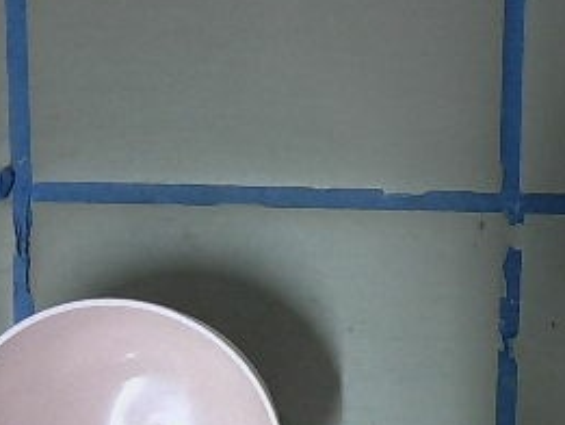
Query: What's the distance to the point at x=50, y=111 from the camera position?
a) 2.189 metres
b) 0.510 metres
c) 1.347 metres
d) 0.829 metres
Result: b)
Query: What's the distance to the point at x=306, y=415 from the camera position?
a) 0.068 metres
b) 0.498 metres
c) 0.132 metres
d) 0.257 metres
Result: b)
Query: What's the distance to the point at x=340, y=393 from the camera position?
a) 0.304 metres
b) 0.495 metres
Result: b)
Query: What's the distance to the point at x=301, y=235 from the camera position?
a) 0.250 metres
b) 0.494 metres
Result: b)
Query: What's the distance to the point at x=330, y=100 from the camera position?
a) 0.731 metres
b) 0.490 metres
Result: b)
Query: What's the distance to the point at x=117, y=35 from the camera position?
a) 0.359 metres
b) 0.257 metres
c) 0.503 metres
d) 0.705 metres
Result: c)
